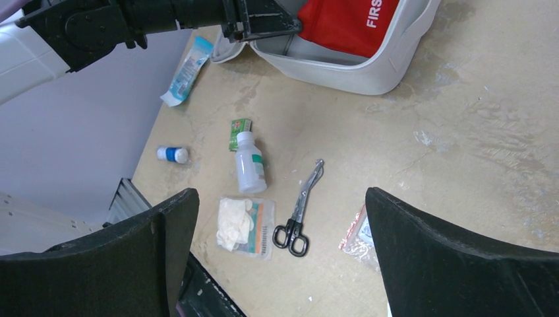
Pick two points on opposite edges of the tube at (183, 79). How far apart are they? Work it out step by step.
Physical span: about 17.5 cm
Edges: (168, 106), (206, 40)
Span in pixels = sqrt((206 - 168)^2 + (106 - 40)^2) = 76 px
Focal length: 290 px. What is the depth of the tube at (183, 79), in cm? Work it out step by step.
Distance = focal length * physical span / span in pixels = 290 * 17.5 / 76 = 66.8 cm
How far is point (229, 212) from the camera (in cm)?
50.3
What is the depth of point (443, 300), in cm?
7.8
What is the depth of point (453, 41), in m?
0.35
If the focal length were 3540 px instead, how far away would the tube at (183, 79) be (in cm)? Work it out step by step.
Distance = focal length * physical span / span in pixels = 3540 * 17.5 / 76 = 815.1 cm
